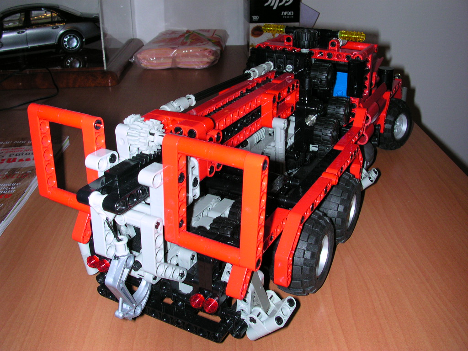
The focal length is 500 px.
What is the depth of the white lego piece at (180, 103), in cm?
30.1
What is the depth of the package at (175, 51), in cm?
100.0
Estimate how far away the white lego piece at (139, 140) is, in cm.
25.7
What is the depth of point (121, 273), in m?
0.26
